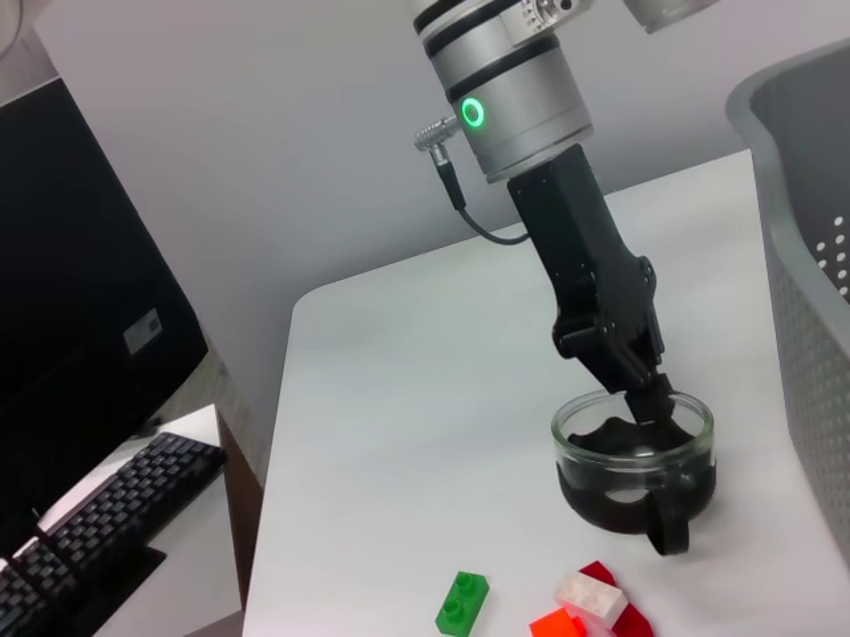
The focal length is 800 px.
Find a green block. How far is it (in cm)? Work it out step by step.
Pixel: (461, 604)
Opposite edges: (446, 597), (479, 612)
Span in pixels = sqrt((479 - 446)**2 + (612 - 597)**2) = 36 px
Real span ~ 1.8 cm
Depth = focal length * real span / span in pixels = 800 * 1.8 / 36 = 40.0 cm
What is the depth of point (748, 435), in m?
0.451
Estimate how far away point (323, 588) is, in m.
0.457
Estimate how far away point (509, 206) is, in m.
0.784
